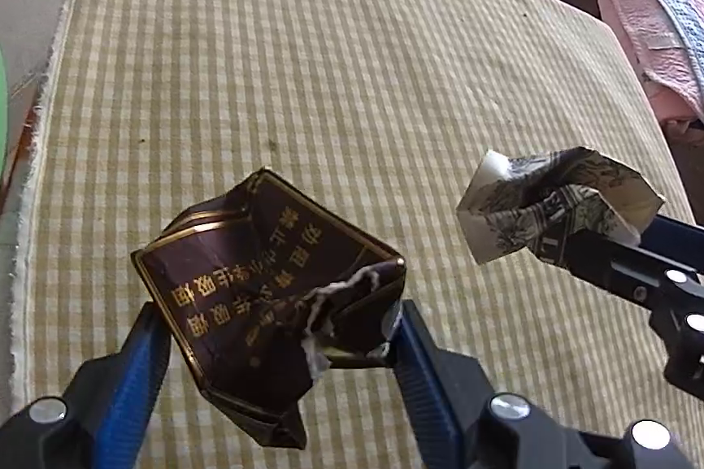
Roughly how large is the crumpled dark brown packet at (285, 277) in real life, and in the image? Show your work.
Actual span ≈ 4.8 cm
Edge pixels: (192, 378), (340, 218)
Span in pixels = √((340 − 192)² + (378 − 218)²) = 218 px
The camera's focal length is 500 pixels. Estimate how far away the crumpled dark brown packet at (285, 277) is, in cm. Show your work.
Depth = focal length × actual span ÷ span in pixels = 500 × 4.8 ÷ 218 = 11.0 cm
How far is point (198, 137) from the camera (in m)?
0.245
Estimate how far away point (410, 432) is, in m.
0.201
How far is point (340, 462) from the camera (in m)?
0.189
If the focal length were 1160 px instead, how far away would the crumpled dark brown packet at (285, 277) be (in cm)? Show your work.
Depth = focal length × actual span ÷ span in pixels = 1160 × 4.8 ÷ 218 = 25.5 cm
